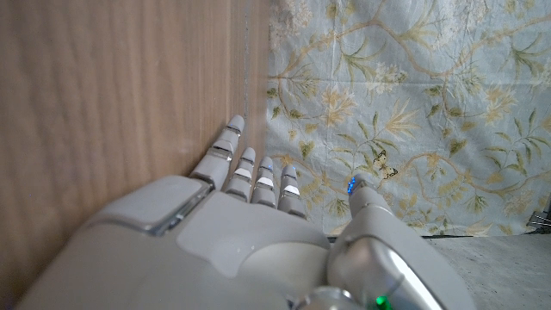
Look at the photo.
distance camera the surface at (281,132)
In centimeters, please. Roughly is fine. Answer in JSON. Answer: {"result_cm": 57}
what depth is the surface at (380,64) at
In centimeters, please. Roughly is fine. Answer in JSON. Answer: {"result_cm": 49}
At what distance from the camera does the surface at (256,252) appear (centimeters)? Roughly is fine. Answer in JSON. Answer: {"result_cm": 6}
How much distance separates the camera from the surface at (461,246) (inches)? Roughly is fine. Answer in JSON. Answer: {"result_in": 24}
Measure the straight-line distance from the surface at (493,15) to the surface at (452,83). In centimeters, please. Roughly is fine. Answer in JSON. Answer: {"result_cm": 14}
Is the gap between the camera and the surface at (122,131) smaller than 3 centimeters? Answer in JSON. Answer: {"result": false}
